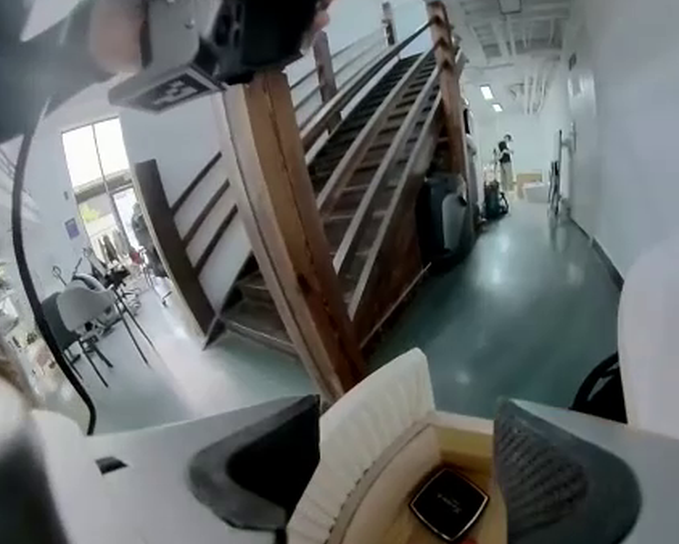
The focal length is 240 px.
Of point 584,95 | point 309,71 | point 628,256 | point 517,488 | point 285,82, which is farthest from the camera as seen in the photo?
point 309,71

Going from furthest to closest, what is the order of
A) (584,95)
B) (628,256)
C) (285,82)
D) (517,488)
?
(584,95) → (628,256) → (285,82) → (517,488)

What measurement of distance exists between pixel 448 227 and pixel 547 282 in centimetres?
88.0

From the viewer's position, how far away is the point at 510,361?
94.9cm

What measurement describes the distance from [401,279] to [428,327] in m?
0.36

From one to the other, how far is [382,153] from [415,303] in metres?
1.22

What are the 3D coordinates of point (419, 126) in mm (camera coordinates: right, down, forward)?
(610, -1242, 1812)

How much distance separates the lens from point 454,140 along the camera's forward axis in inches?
80.54

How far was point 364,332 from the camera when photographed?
1247 mm

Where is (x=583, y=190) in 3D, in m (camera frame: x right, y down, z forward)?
(2.459, -0.923, 1.668)

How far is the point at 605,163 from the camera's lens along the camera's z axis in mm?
1065

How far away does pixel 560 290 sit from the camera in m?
1.20

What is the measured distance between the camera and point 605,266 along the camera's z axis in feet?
3.76

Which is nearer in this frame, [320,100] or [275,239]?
[275,239]

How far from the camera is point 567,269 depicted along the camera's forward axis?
136.4 cm

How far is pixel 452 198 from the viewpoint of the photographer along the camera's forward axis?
172.8cm

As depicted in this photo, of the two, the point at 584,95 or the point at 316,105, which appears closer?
the point at 584,95

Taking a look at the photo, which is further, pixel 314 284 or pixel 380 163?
pixel 380 163

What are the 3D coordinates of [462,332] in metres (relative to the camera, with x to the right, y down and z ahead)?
(0.692, 0.349, 1.240)

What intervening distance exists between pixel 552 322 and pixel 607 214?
1.09 meters

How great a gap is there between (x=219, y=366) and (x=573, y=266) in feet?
9.04

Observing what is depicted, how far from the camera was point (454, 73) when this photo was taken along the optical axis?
1.73 metres

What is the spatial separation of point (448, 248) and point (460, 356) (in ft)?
3.27
